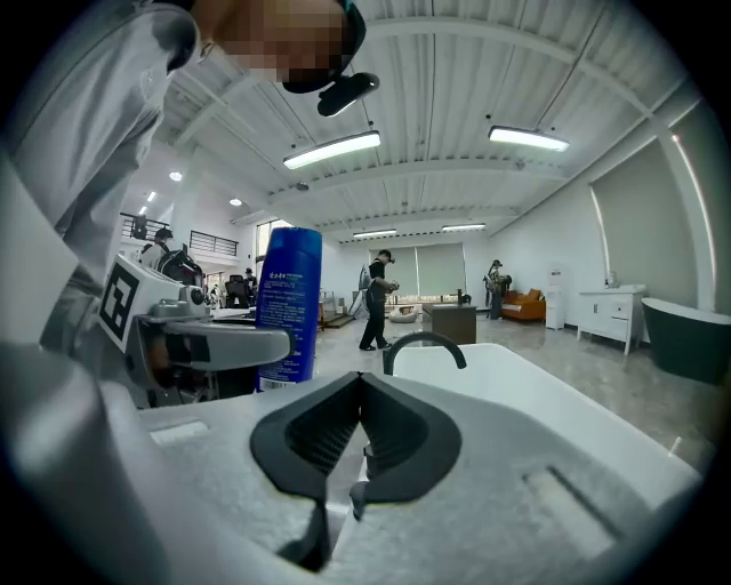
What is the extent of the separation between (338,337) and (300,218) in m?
2.990

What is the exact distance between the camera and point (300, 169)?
2298mm

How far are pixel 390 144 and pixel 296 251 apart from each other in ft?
8.686

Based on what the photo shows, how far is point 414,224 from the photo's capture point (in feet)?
15.142

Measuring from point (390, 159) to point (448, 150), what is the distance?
862mm

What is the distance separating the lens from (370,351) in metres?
2.714

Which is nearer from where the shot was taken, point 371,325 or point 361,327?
point 371,325

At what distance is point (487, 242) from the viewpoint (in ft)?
15.463

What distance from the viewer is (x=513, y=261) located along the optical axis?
386.6cm

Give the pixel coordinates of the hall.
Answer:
(377, 301)

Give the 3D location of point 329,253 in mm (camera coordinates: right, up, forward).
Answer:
(-1077, 1257, 5789)

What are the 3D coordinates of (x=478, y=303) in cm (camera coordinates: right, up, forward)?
(378.0, -44.6, 490.7)

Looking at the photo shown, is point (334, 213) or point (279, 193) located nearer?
point (279, 193)

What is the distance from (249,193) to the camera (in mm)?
2419

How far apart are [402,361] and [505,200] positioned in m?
4.444

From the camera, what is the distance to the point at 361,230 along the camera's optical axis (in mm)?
4778

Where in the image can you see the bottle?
(288,303)

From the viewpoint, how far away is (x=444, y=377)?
97.8 centimetres
